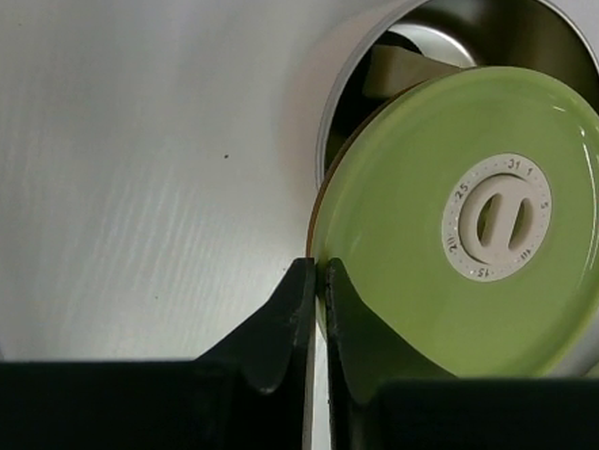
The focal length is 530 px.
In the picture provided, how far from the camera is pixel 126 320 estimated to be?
0.749 feet

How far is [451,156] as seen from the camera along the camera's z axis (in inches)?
6.10

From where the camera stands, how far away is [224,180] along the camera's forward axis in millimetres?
224

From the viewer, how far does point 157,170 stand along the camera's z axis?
215 mm

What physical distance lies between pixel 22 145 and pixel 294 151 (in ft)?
0.348

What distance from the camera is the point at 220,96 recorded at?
214 millimetres

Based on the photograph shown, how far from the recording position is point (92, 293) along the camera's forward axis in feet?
0.725

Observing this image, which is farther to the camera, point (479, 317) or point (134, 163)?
point (134, 163)

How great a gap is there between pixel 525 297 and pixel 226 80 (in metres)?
0.139

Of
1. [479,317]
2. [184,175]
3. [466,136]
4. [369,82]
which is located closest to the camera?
[466,136]

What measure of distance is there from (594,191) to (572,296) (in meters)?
0.038

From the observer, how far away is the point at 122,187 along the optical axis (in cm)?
21.3

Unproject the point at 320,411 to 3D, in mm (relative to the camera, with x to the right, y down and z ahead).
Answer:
(5, 40, 115)

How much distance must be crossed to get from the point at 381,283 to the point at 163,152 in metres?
0.107

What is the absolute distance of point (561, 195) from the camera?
0.561 ft

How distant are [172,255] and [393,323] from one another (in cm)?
10.5

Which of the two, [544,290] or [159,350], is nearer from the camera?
[544,290]

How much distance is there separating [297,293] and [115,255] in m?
0.128

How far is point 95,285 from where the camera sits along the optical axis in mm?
221

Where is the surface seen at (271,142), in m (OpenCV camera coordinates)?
(-0.012, -0.035, 0.225)

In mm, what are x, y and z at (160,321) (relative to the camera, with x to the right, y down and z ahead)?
(-60, 42, 233)

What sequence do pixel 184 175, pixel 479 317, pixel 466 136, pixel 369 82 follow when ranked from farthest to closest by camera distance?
pixel 184 175, pixel 369 82, pixel 479 317, pixel 466 136

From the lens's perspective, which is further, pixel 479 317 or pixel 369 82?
pixel 369 82
